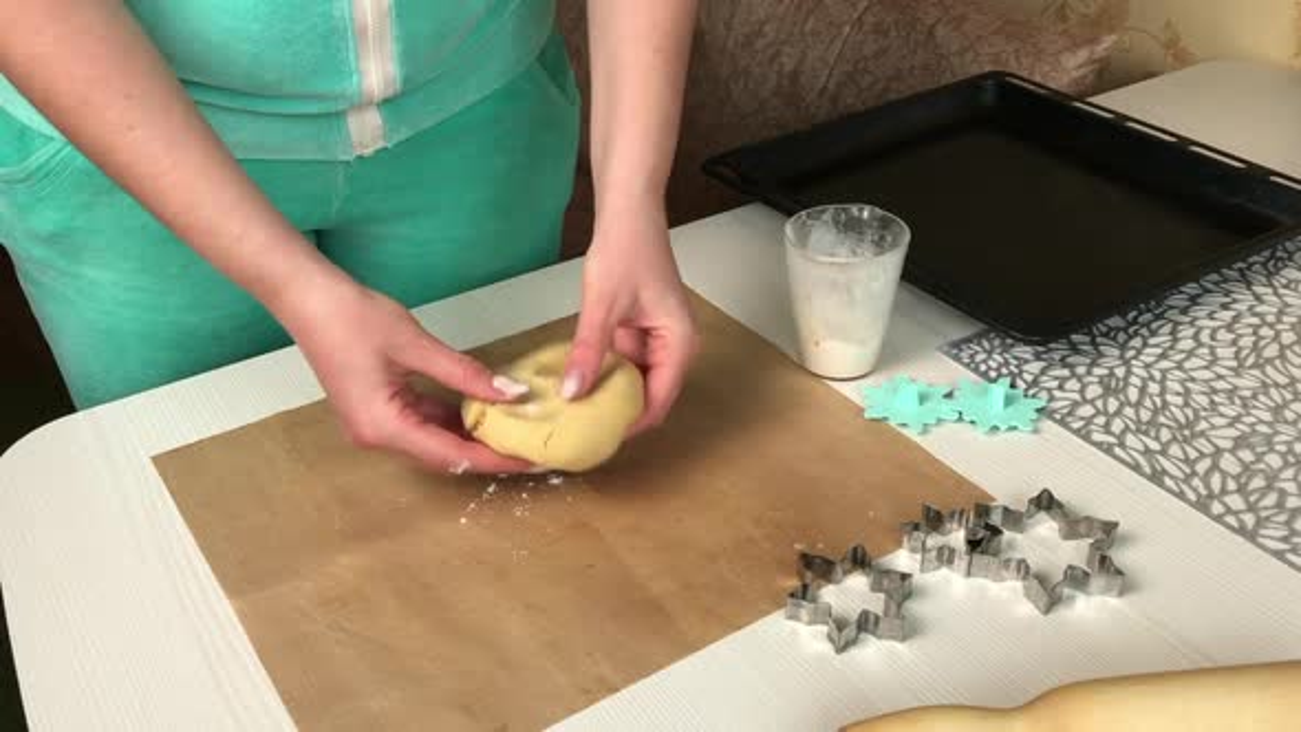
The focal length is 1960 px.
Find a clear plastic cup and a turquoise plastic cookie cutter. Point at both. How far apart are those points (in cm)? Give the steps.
Clear plastic cup: at (843, 285), depth ≈ 112.4 cm
Turquoise plastic cookie cutter: at (909, 404), depth ≈ 112.4 cm
Difference in the image plane ≈ 7.8 cm
Depth difference = 112.4 − 112.4 = 0.0 cm
Distance = √(difference in the image plane² + depth difference²) = √(7.8² + 0.0²) = 7.8 cm
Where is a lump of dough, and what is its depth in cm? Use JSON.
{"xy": [556, 415], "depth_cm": 103.9}
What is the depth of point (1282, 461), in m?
1.09
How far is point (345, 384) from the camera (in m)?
1.02
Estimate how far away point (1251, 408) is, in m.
1.13
